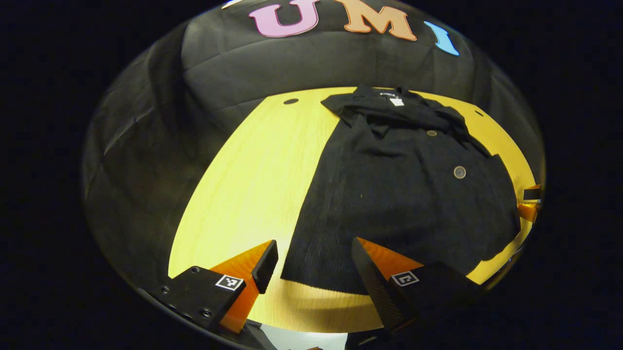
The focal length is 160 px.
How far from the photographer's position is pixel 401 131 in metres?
0.239

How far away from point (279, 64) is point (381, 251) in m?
0.730

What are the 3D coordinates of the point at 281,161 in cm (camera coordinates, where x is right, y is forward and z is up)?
(-4.9, 24.8, 2.9)

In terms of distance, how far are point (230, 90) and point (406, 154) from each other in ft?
2.464

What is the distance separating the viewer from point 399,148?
0.690 feet

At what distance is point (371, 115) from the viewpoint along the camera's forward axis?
252 mm

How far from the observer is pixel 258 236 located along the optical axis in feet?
0.543

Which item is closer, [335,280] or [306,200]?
[335,280]

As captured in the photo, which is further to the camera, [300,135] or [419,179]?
[300,135]

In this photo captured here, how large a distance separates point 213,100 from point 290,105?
18.75 inches

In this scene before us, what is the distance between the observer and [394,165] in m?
0.192

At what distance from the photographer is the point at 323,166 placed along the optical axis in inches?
8.44

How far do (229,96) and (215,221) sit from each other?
67.9 cm

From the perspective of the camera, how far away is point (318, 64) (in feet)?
1.544

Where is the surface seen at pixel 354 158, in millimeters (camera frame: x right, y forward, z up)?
(61, 212, 29)

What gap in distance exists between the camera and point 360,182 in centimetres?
18.5

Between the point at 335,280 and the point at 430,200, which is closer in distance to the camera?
the point at 335,280
